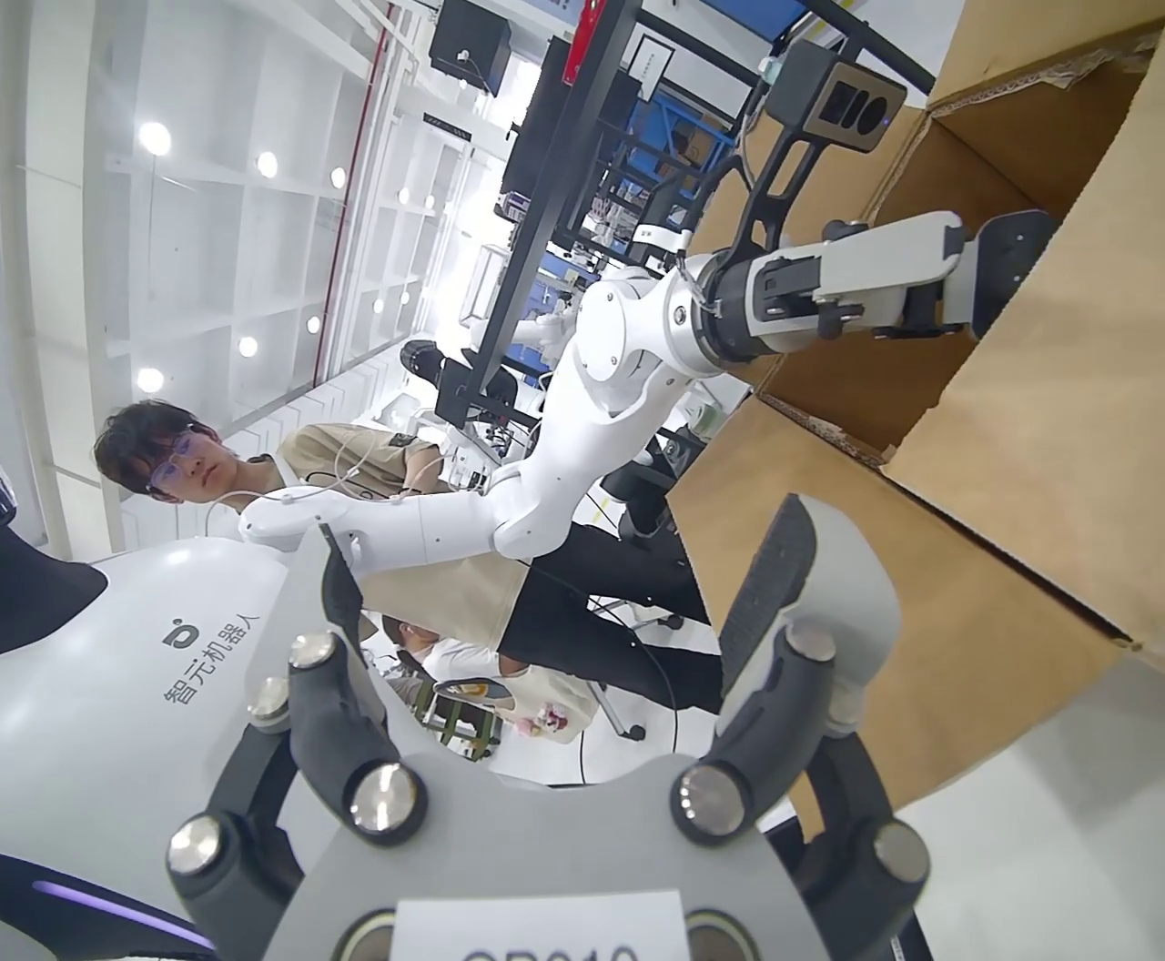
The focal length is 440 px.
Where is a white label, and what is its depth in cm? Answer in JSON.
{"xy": [601, 925], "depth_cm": 4.7}
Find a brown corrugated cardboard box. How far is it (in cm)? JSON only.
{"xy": [1025, 555], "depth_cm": 14.3}
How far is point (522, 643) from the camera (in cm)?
102.2
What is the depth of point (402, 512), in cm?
55.2
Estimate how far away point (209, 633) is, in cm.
29.4
